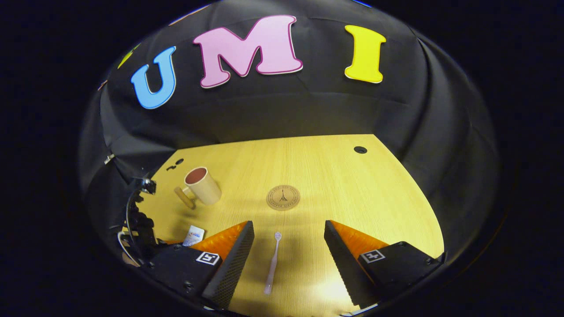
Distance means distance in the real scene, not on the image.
distance from the point at (x=250, y=171) to the point at (x=332, y=211) is roughly 28.0 cm
Given the point at (x=310, y=215) and the point at (x=302, y=257), the farther one from the lens is the point at (x=310, y=215).
The front-to-back separation from the point at (x=269, y=260) back to the point at (x=389, y=94) is 17.7 cm.
distance from the point at (x=310, y=215) to the point at (x=259, y=175) is roughly 20.5 cm
As far as I can tell, the point at (x=332, y=211) is 29.5 cm from the camera.
